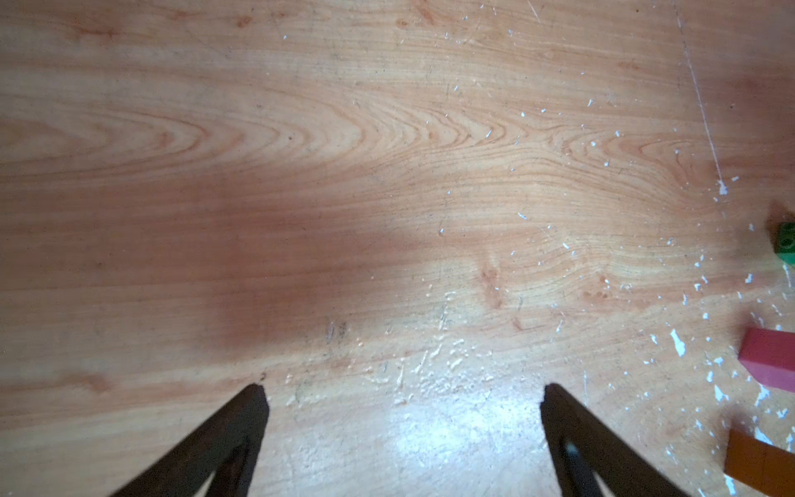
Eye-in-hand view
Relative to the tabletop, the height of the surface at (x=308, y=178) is 0mm.
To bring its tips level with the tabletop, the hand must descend 65mm.
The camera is 163mm above the tabletop.
